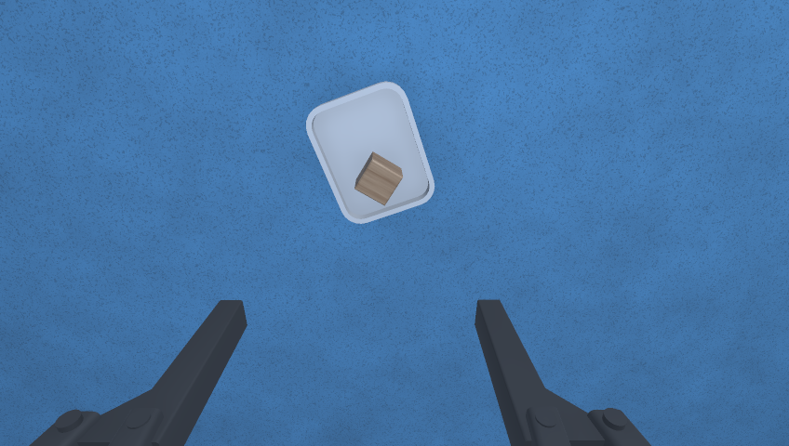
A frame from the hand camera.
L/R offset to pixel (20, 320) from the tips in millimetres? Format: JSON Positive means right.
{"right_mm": -309}
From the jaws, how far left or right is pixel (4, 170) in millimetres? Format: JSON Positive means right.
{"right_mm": -270}
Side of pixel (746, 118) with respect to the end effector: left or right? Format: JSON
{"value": "right"}
